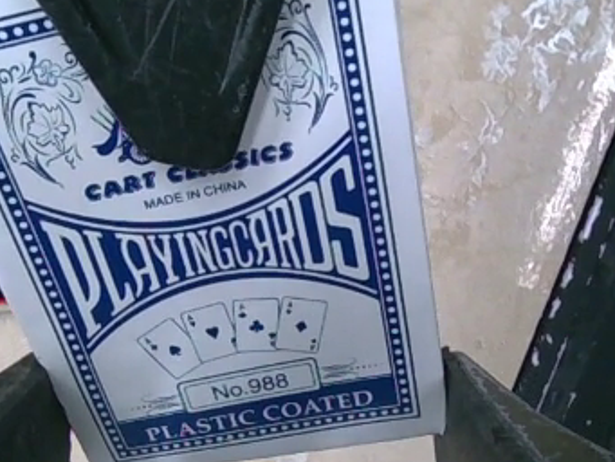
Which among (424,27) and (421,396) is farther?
(424,27)

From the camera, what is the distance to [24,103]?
10.3cm

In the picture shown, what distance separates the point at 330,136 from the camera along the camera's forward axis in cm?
11.1

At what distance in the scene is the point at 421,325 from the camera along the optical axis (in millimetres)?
127

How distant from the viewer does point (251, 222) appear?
115 mm

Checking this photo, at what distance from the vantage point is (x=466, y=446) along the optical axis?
0.372 feet

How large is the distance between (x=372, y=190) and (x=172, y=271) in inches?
1.27

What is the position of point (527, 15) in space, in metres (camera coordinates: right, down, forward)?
(0.084, -0.082, 0.297)

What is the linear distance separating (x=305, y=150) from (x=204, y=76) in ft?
0.066

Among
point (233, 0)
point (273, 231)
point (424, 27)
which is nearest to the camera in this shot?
point (233, 0)

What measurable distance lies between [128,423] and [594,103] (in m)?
0.234

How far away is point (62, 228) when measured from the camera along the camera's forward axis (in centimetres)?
11.1

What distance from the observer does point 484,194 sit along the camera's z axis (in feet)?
0.990

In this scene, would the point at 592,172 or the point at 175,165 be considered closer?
the point at 175,165

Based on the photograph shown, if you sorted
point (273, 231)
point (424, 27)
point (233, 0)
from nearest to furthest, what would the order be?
point (233, 0), point (273, 231), point (424, 27)

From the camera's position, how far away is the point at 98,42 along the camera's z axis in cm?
9.3

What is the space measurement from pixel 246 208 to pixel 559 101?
0.717 ft

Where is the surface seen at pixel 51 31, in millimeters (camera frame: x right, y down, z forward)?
(-33, -26, 99)

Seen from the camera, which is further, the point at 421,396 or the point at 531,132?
the point at 531,132

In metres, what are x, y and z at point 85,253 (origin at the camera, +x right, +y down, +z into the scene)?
(-0.033, 0.003, 0.114)

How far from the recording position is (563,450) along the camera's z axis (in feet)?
0.310

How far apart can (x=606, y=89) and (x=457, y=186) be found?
6.8 cm

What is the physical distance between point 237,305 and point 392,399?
3.3cm
